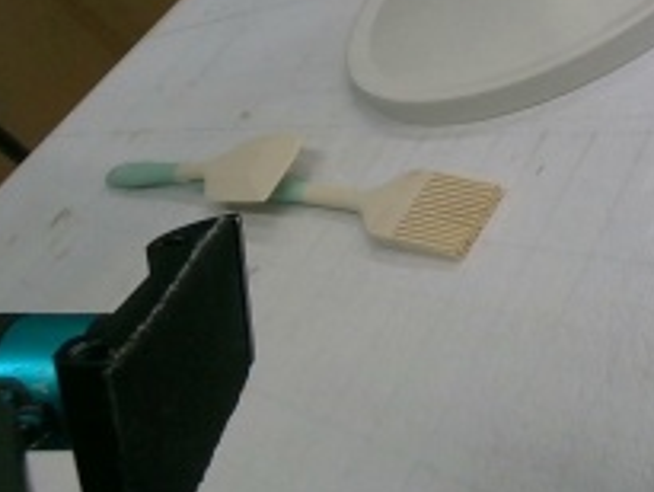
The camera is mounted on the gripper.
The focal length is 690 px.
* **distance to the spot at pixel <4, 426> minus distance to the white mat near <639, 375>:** -8.6 centimetres
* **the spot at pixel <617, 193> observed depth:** 19.2 centimetres
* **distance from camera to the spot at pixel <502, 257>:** 20.5 centimetres
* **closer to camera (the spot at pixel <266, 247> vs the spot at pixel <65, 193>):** the spot at pixel <266, 247>
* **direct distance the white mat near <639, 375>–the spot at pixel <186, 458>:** 11.2 centimetres
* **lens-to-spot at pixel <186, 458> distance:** 8.4 centimetres
